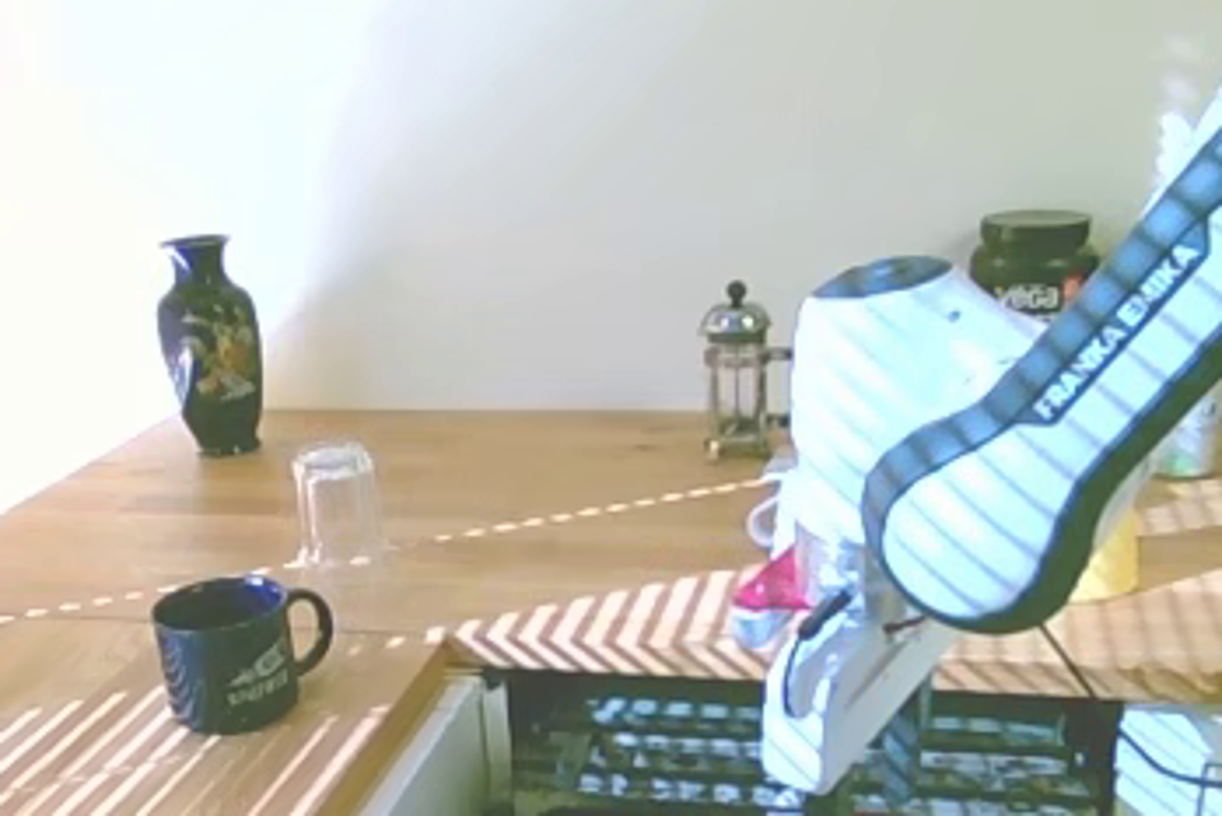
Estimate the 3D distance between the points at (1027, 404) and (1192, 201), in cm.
9.3
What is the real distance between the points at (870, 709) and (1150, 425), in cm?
26.5
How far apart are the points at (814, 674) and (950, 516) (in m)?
0.153
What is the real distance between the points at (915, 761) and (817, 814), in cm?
9.8
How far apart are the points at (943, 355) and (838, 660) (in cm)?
16.0
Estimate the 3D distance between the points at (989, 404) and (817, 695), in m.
0.197
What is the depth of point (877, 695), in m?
0.760
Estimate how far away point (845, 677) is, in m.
0.721
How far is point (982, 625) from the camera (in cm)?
59.6
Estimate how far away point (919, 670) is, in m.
0.801
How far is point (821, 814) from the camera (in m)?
0.791
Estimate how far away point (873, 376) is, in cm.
66.6
